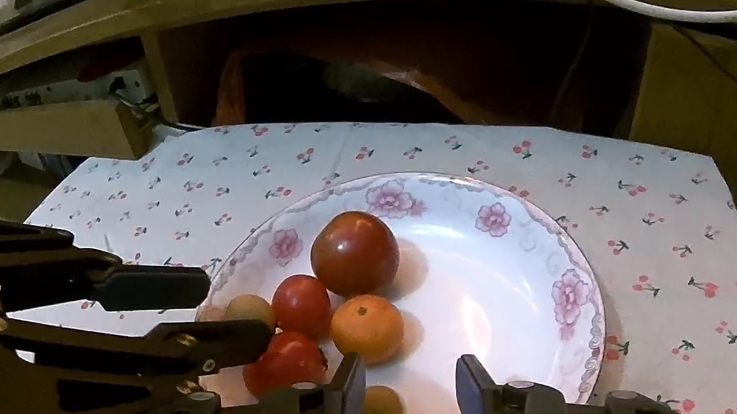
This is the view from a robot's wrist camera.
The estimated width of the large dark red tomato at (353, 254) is 0.04 meters.
